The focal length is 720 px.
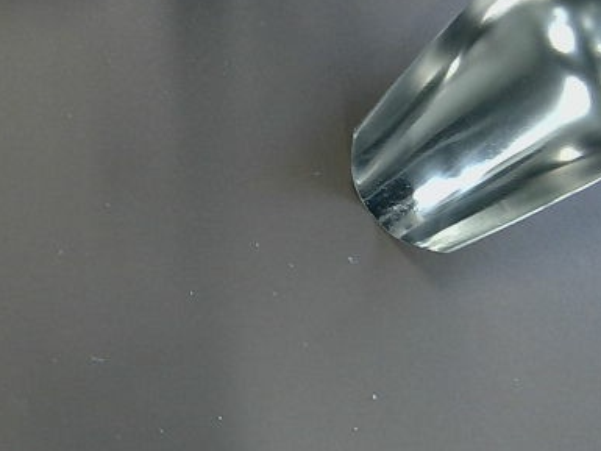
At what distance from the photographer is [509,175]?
1.058 feet

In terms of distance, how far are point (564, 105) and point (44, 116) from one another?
0.239 metres

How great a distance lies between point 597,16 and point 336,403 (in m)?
0.208

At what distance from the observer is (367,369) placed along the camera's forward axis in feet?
1.101

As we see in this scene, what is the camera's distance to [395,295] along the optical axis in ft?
1.109

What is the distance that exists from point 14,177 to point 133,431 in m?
0.130

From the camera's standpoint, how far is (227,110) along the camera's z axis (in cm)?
34.2

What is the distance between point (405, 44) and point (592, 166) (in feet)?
0.339

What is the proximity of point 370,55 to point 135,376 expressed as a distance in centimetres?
18.7

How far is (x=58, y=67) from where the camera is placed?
34.1cm

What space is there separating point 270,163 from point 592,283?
0.160m

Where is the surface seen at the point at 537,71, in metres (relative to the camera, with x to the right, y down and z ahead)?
(0.105, -0.069, 0.319)

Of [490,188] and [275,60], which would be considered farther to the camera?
[275,60]

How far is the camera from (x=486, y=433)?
335 millimetres

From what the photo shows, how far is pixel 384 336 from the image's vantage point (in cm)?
33.7

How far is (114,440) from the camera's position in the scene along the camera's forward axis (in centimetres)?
33.0

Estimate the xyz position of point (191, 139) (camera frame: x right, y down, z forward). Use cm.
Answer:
(-5.2, -4.1, 34.1)

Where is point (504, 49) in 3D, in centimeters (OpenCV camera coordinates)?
(9.0, -7.8, 31.8)

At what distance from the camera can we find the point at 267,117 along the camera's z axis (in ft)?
1.124
